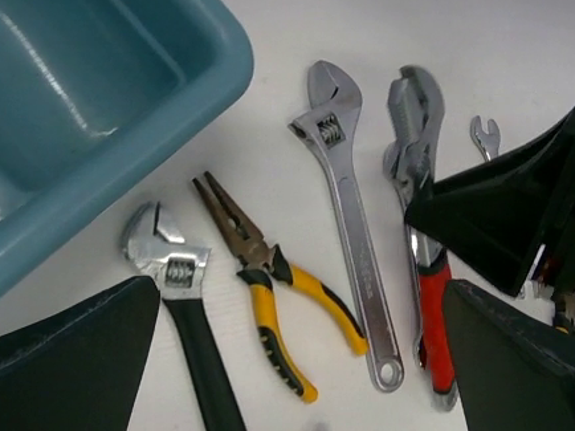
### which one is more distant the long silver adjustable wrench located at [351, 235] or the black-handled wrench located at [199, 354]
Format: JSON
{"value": "long silver adjustable wrench"}

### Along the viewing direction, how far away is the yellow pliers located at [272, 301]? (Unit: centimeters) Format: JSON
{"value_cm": 33}

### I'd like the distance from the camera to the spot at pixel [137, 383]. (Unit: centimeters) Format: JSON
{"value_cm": 14}

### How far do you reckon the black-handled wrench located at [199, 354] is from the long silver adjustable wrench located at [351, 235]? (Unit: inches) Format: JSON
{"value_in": 5}

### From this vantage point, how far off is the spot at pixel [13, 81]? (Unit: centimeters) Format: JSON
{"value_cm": 28}

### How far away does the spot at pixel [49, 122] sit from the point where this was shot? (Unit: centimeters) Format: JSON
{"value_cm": 28}

